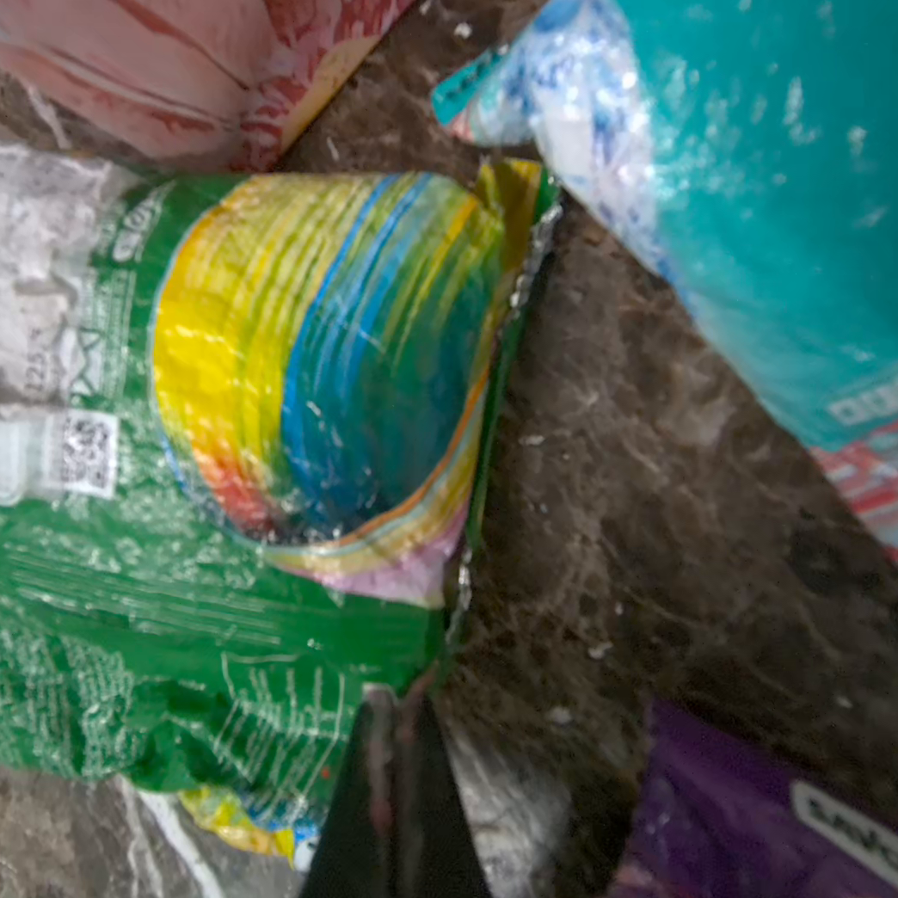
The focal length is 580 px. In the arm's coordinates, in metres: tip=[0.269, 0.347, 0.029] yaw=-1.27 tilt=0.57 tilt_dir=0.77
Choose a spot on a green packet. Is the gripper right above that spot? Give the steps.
Green packet: at (135, 398)
Where the gripper would land: (423, 683)
Error right in the picture ≈ -0.028 m
Error up in the picture ≈ 0.049 m
Picture right, in the arm's axes = (cos(yaw), sin(yaw)) = (cos(-1.27), sin(-1.27)) = (0.296, -0.955)
Picture up, in the arm's axes = (-sin(yaw), cos(yaw)) = (0.955, 0.296)
Move = error right × picture right + error up × picture up = -0.028 × (0.296, -0.955) + 0.049 × (0.955, 0.296) = (0.039, 0.041) m
Goal = tip + move = (0.269, 0.347) + (0.039, 0.041) = (0.308, 0.388) m
Length of the move = √(0.039² + 0.041²) = 0.057 m
Lined up (within 0.02 m)? 0.057 ≥ 0.02, so no
